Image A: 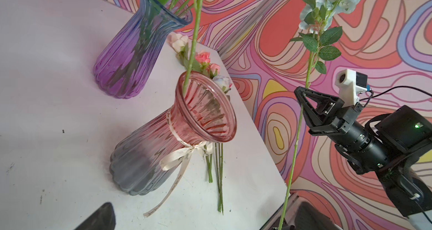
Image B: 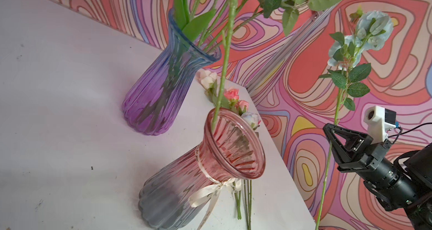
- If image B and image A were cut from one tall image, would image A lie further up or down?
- Down
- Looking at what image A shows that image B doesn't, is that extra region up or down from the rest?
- Down
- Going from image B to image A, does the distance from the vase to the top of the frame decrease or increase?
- Decrease
